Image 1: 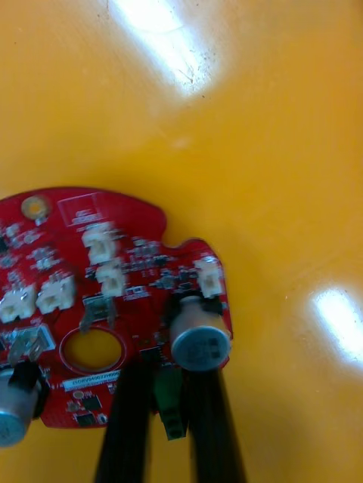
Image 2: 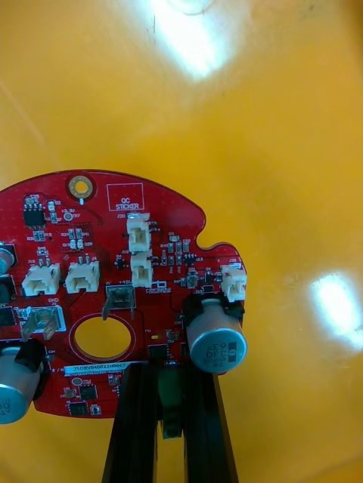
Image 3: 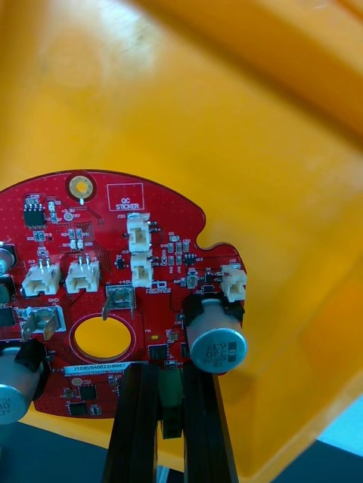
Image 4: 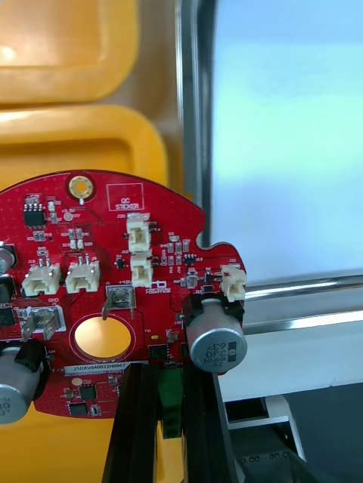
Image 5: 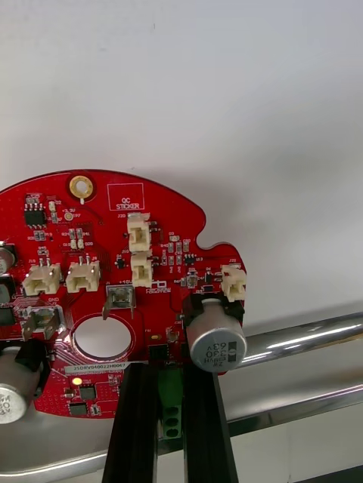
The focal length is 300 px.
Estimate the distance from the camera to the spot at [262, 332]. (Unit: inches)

around 6.1 inches

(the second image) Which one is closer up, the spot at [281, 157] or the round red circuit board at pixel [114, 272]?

the round red circuit board at pixel [114, 272]

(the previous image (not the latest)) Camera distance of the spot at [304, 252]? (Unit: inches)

around 10.1 inches

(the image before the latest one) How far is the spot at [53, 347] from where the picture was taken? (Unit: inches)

around 3.9 inches

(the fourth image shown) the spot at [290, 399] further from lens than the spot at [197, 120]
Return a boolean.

true

